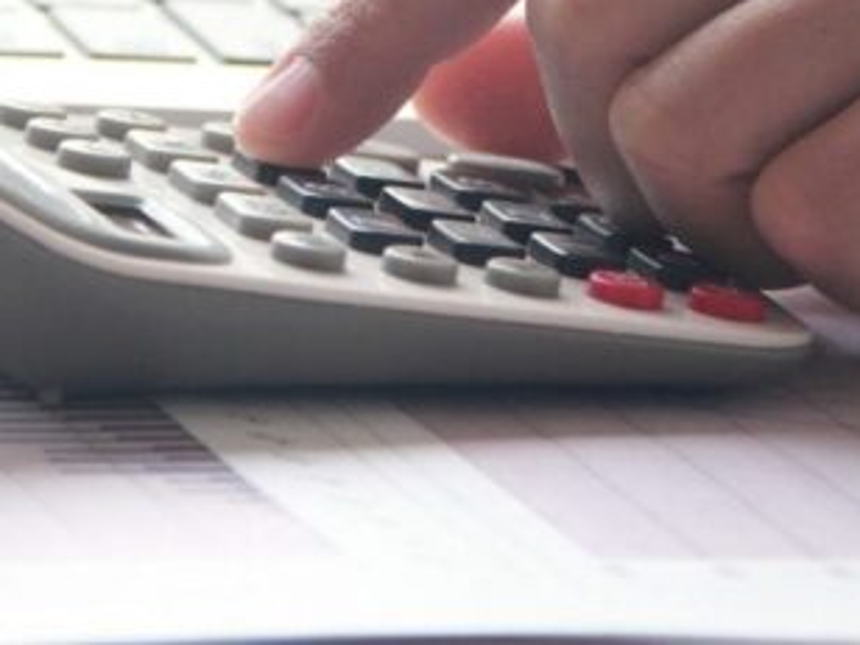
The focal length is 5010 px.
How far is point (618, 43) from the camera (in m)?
0.724
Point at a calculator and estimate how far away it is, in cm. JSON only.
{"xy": [227, 241], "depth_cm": 68.8}
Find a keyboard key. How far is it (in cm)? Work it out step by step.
Position in the image: (127, 32)
Edges: (54, 15), (199, 54)
Size in the image = sqrt((199 - 54)^2 + (54 - 15)^2) = 150 px
Real size ≈ 2.4 cm
Depth = focal length * real size / size in the image = 5010 * 2.4 / 150 = 80.2 cm
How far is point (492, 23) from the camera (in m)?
0.752
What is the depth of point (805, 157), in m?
0.713
